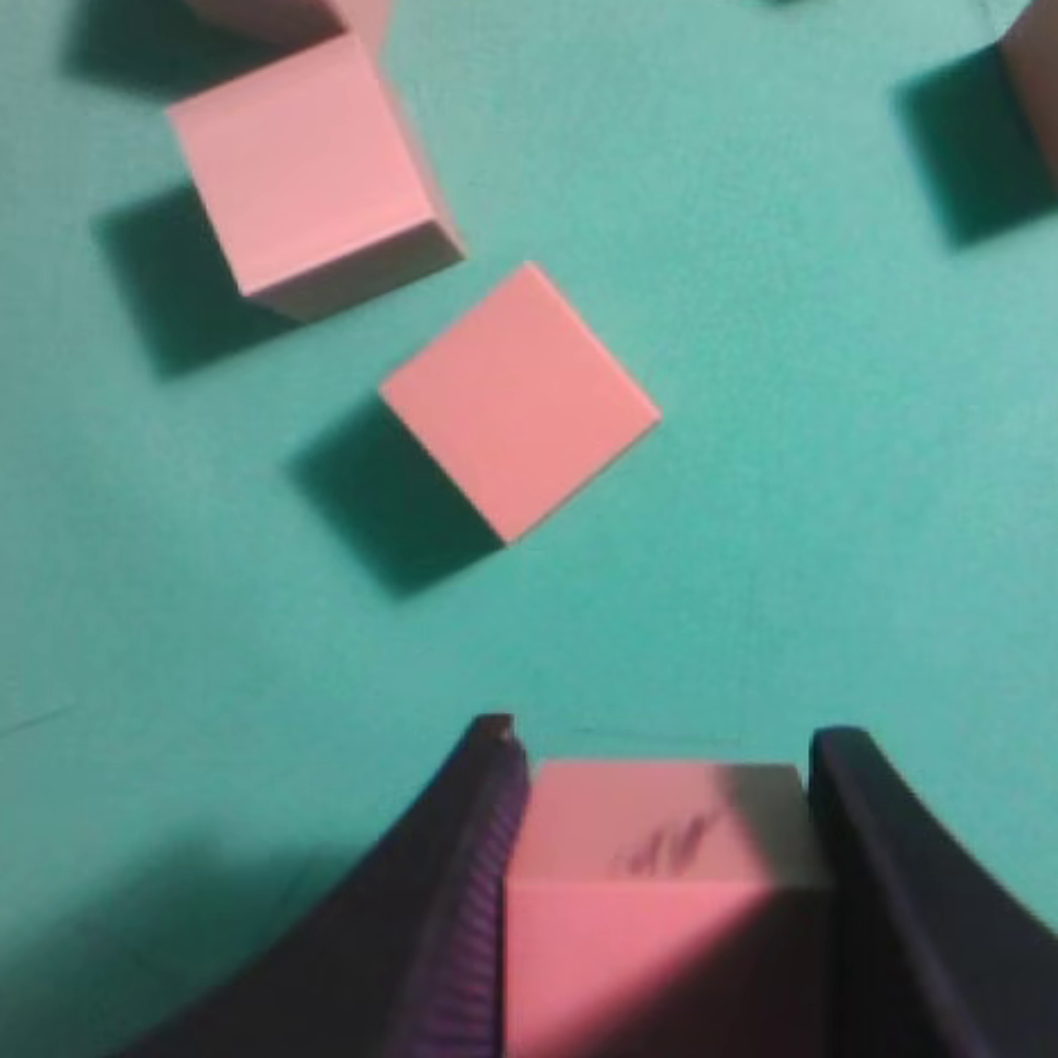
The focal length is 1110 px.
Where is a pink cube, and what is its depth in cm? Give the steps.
Location: (671, 898)
Edge pixels: (506, 909), (830, 909)
Apparent span = 830 - 506 = 324 px
Actual span ≈ 2.8 cm
Distance = focal length * actual span / apparent span = 1110 * 2.8 / 324 = 9.6 cm
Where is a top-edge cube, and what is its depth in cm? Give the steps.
Location: (272, 5)
Edge pixels: (195, 10), (390, 10)
Apparent span = 390 - 195 = 195 px
Actual span ≈ 3.1 cm
Distance = focal length * actual span / apparent span = 1110 * 3.1 / 195 = 17.6 cm
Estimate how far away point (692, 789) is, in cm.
12.0
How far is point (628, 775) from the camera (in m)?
0.123
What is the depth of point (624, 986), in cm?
9.6
